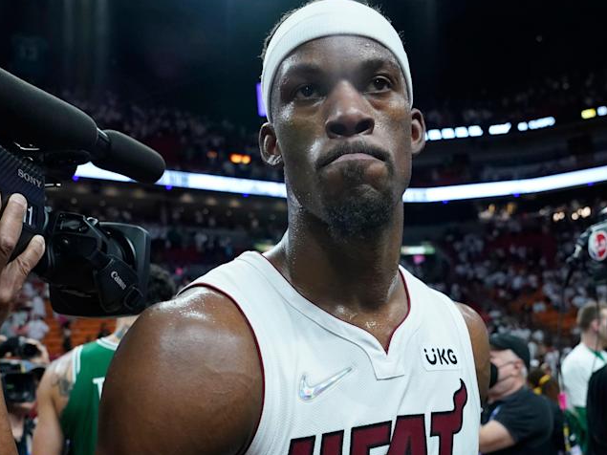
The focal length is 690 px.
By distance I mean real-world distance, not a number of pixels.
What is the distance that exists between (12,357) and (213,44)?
22.4 meters

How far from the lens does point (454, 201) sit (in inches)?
1129

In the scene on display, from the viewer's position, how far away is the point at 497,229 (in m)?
27.5

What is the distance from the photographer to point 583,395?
5375 mm

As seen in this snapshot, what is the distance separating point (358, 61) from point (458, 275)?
24.5 m

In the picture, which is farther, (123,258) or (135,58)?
(135,58)

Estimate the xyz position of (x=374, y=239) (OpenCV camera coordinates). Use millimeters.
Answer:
(178, 30, 1729)

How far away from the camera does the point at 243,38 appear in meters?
26.0

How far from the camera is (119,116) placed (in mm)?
23296

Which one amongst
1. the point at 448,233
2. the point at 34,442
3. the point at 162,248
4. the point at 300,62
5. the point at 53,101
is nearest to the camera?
the point at 53,101

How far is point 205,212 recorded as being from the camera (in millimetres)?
26353

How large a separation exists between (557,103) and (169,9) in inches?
585

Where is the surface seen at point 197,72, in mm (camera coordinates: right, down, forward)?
(-3903, -5735, 26148)

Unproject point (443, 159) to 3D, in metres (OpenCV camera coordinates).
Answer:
(6.06, -2.96, 29.89)

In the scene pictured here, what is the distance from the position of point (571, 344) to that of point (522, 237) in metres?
8.64

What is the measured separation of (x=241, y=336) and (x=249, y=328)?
3 centimetres

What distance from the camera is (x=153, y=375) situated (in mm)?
1354

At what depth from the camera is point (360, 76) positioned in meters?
1.76

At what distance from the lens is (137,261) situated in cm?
149

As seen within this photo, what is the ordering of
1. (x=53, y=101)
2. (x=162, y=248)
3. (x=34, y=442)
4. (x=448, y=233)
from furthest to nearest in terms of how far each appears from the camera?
1. (x=448, y=233)
2. (x=162, y=248)
3. (x=34, y=442)
4. (x=53, y=101)

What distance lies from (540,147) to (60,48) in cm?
1835

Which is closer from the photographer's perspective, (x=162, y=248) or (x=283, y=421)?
(x=283, y=421)

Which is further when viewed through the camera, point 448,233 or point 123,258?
point 448,233
